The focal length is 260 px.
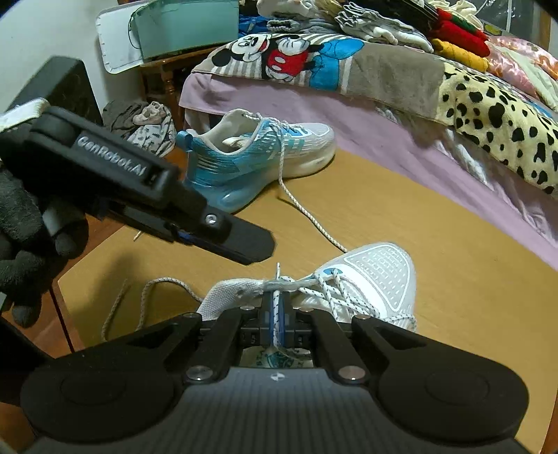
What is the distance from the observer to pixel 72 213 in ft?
0.340

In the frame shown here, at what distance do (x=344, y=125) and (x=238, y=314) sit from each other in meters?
0.488

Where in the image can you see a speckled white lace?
(277, 279)

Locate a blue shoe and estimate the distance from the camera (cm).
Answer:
(243,157), 29.8 cm

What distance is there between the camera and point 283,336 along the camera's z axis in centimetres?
9.0

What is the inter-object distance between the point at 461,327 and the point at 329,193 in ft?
0.832

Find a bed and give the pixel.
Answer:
(400, 139)

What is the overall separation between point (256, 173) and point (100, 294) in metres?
0.252

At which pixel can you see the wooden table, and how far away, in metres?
(435, 238), 0.307 metres

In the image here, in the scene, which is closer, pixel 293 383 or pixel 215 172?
pixel 293 383

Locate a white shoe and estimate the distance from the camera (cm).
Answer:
(377, 275), 20.1 cm

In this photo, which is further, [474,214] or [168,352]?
[474,214]

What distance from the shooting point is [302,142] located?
35.4 cm

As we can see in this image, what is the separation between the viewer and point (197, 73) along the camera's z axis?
1.882 ft

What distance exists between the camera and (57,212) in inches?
3.85

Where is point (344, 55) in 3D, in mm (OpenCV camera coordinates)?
(137, -359, 410)

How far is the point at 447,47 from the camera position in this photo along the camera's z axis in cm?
42.9

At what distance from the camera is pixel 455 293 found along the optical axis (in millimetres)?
248

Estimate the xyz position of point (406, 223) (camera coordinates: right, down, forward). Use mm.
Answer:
(182, -19, 327)

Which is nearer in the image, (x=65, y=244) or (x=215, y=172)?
(x=65, y=244)

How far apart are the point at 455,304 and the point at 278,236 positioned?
23.2cm

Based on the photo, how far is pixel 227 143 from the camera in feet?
1.056
